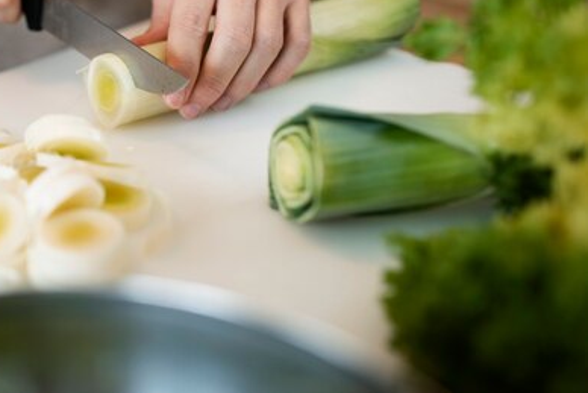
gripper opening for the sliced leek round at (78, 249): 0.051 metres
the sliced leek round at (78, 249)/the knife at (91, 34) closer to camera: the sliced leek round
the white cutting board at (170, 154) depth (from camera): 0.939 metres
